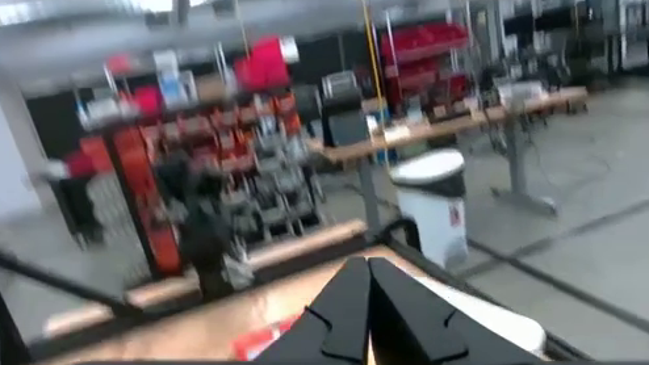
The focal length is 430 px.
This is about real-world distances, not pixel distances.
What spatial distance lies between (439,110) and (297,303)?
2426mm

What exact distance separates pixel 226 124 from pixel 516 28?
3855 mm

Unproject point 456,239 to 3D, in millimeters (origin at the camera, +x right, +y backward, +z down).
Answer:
(784, -2516, 342)

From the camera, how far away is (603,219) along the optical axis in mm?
2682

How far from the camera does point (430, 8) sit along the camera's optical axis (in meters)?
4.732

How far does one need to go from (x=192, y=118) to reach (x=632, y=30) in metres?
5.266

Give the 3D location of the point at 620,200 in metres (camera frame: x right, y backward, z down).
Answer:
(2.025, -2.882, 0.123)

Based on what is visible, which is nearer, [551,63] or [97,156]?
[97,156]

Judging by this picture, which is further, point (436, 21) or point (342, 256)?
point (436, 21)

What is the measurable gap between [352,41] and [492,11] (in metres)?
1.588

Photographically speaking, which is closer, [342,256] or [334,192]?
[342,256]

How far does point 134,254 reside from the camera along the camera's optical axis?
2884 mm

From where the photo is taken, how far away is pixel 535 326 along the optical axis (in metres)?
0.450

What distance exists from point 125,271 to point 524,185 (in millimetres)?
3049

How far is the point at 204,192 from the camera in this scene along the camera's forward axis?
2.295ft

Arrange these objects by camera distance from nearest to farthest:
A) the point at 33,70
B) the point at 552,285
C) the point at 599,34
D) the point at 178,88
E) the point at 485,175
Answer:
the point at 552,285
the point at 178,88
the point at 485,175
the point at 33,70
the point at 599,34

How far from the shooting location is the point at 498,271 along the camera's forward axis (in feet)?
7.738

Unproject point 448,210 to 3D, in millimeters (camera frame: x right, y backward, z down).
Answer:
(711, -2437, 164)

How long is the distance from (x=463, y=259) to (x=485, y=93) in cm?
126.6

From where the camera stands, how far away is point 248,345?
452mm

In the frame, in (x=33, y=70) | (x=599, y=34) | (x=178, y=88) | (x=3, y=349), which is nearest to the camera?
(x=3, y=349)

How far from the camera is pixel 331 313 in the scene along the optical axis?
0.072 m

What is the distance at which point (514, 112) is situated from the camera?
282.8 centimetres
